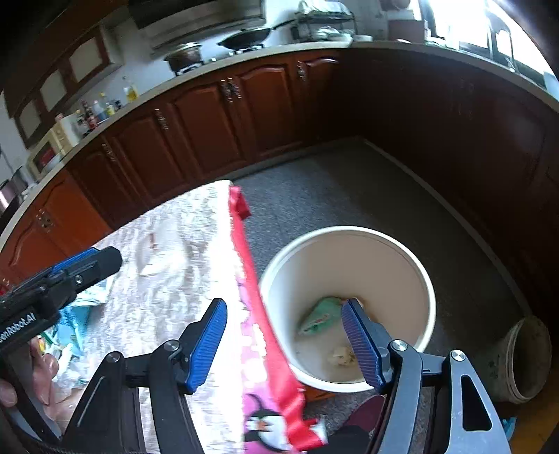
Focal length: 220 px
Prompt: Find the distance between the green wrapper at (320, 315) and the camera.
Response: The depth is 494 mm.

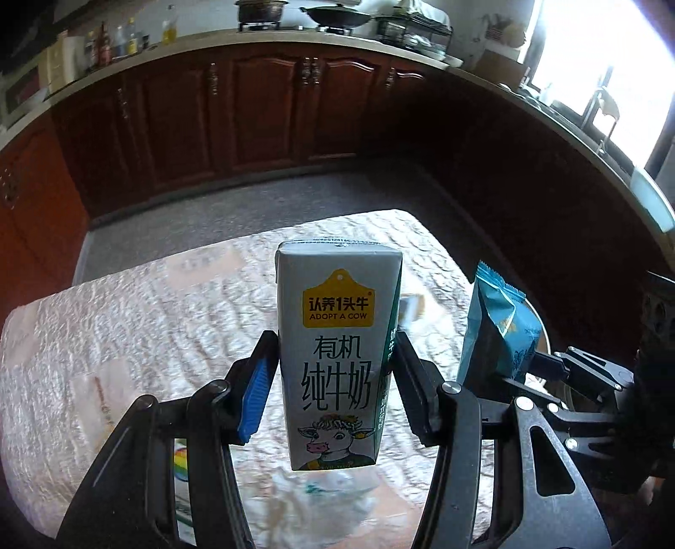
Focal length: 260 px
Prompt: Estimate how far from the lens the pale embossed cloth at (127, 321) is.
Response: The depth is 242 mm.

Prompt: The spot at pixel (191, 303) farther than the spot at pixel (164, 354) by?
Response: Around 44 mm, I think.

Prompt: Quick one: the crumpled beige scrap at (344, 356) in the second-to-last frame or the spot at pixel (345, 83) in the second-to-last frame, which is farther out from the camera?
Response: That's the spot at pixel (345, 83) in the second-to-last frame.

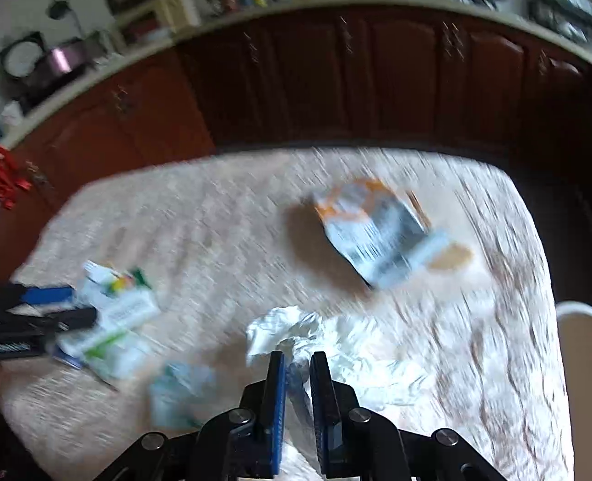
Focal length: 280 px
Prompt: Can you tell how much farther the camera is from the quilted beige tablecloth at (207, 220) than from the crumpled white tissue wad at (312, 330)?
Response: Roughly 163 mm farther from the camera.

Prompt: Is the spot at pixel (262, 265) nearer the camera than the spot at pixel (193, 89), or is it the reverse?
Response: The spot at pixel (262, 265) is in front.

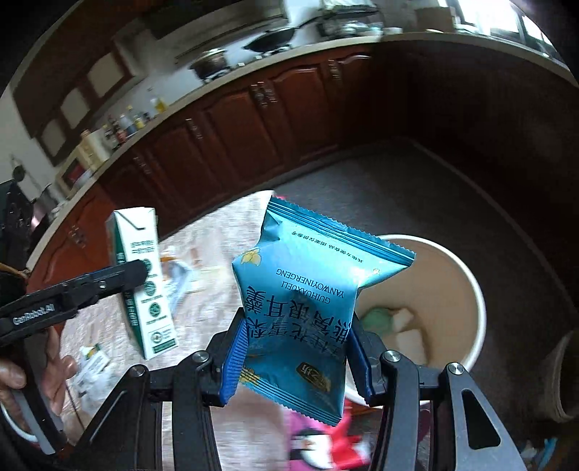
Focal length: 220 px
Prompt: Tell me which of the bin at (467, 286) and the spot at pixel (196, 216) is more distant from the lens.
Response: The spot at pixel (196, 216) is the farther one.

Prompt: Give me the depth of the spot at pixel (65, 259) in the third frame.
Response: That's 344 mm.

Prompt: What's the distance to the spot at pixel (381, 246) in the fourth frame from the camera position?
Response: 97 mm or so.

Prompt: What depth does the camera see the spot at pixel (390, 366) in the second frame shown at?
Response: Around 102 mm.

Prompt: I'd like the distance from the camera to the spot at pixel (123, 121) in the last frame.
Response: Its depth is about 1039 mm.

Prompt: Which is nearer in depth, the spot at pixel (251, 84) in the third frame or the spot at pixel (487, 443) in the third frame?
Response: The spot at pixel (487, 443) in the third frame is closer to the camera.

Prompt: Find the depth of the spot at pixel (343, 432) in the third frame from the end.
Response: Maybe 104 mm.

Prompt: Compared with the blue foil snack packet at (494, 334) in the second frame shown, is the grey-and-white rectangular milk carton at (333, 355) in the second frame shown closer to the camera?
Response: Yes

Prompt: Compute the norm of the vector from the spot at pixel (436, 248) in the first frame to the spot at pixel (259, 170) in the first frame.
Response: 1170 mm or so.

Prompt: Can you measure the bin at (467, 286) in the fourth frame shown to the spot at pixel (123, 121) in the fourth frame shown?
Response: ~1950 mm

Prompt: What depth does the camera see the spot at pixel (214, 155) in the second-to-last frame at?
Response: Maybe 1504 mm.

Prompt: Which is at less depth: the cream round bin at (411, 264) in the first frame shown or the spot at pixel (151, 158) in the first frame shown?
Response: The cream round bin at (411, 264) in the first frame shown, it seems.

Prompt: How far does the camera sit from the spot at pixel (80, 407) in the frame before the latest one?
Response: 170 mm or so.

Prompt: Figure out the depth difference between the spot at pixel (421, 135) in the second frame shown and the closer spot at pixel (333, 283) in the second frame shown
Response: Close to 1356 mm.

